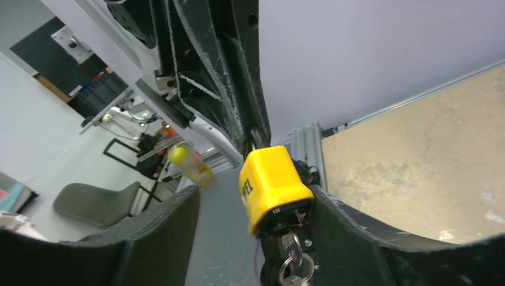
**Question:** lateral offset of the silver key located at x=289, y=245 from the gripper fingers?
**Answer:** 1.8 centimeters to the right

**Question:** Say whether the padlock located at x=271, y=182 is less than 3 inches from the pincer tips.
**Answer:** Yes

